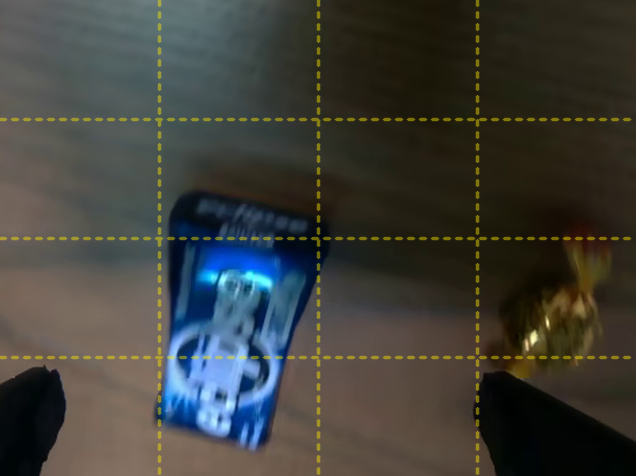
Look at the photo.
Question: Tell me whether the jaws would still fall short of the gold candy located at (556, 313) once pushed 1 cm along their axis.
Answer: Yes

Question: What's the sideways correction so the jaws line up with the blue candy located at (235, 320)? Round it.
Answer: Left by 1 cm

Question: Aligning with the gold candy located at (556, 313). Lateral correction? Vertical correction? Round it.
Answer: Right by 7 cm, then up by 0 cm

